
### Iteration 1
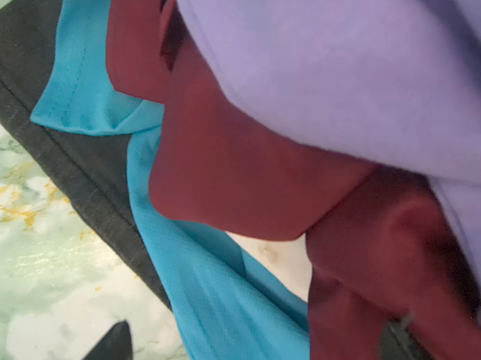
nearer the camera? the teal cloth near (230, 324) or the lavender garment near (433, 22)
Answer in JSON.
{"estimate": "lavender garment"}


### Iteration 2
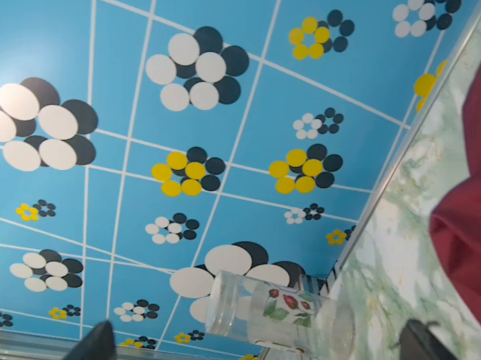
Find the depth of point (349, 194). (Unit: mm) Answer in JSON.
{"estimate_mm": 527}

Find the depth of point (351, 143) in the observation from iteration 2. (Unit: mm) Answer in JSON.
{"estimate_mm": 473}

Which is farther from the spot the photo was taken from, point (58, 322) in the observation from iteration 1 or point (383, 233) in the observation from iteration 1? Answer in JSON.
{"estimate": "point (58, 322) in the observation from iteration 1"}

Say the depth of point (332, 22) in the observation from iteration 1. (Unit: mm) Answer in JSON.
{"estimate_mm": 64}

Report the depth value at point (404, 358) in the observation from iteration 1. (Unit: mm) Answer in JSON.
{"estimate_mm": 83}

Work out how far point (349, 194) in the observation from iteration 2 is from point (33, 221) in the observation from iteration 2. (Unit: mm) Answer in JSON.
{"estimate_mm": 484}

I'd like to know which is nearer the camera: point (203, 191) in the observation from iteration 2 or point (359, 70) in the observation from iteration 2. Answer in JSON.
{"estimate": "point (359, 70) in the observation from iteration 2"}

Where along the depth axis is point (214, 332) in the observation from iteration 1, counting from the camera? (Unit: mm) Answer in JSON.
{"estimate_mm": 178}

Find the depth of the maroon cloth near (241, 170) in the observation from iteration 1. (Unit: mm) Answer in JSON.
{"estimate_mm": 107}

